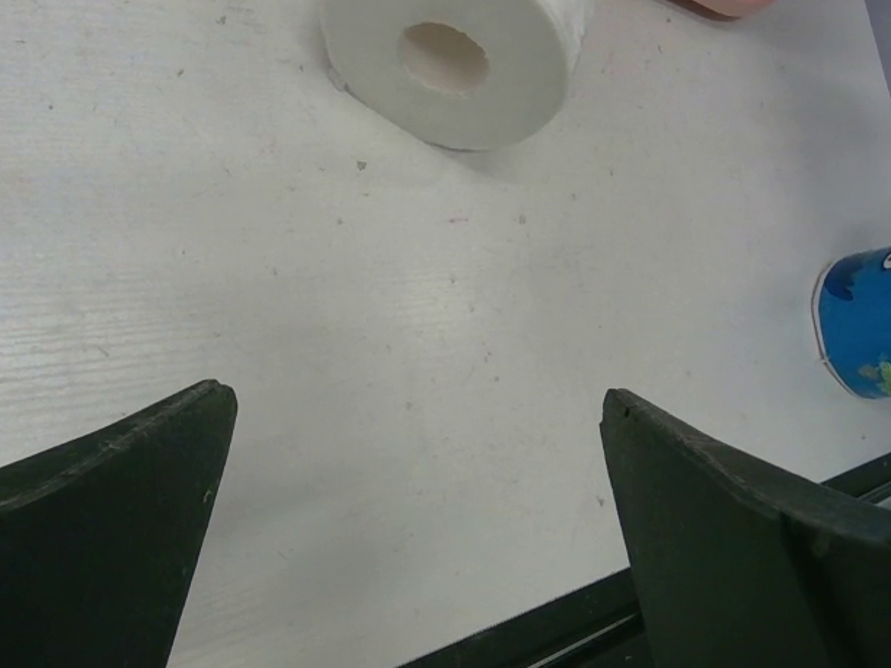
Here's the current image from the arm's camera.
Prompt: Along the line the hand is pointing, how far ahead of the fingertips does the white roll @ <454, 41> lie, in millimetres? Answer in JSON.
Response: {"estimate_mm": 174}

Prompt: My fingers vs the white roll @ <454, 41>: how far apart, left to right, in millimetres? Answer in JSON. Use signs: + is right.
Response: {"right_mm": 11}

